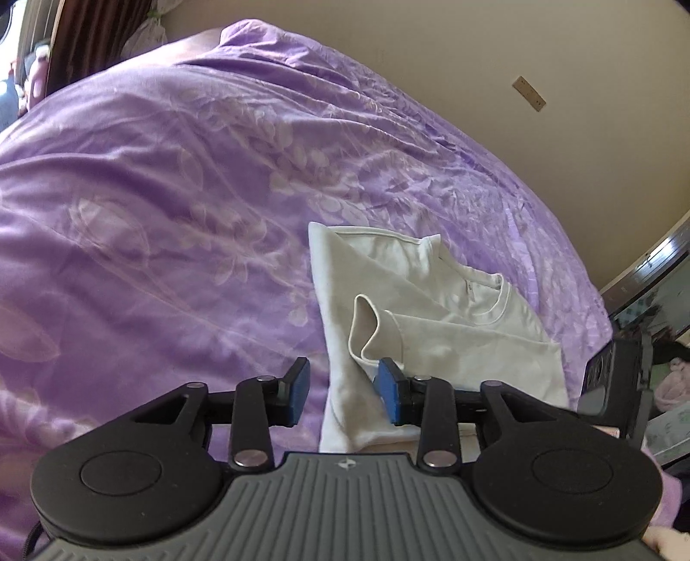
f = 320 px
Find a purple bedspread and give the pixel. column 172, row 194
